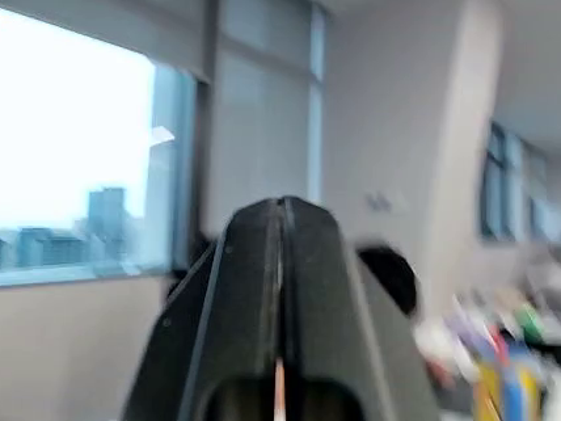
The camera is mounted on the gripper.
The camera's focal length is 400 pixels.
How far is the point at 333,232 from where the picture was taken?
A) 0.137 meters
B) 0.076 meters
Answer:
B
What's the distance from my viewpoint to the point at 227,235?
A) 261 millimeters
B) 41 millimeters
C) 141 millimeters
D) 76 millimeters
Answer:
D
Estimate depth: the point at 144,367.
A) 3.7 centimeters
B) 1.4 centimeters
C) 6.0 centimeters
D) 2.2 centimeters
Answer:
C
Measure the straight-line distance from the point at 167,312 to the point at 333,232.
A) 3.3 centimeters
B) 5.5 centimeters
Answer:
A
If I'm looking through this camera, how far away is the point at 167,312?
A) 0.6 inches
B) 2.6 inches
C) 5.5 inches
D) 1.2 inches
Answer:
B
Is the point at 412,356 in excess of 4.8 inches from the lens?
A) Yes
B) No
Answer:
B
